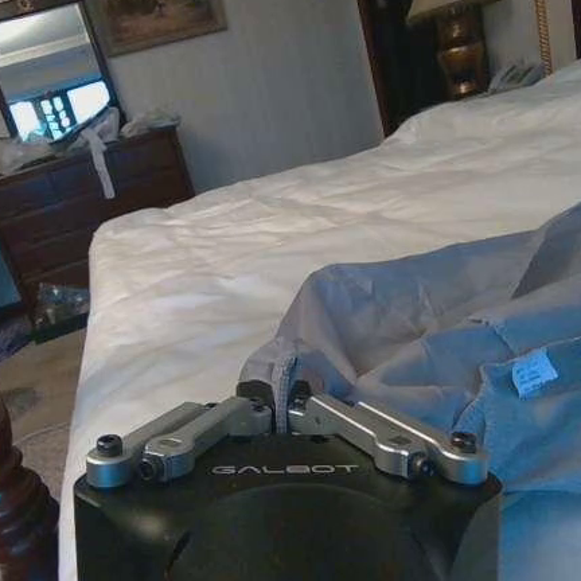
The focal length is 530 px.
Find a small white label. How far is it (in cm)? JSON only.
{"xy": [534, 371], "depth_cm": 29.9}
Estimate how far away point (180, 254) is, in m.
1.037
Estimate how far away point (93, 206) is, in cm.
307.4
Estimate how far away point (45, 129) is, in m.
3.338
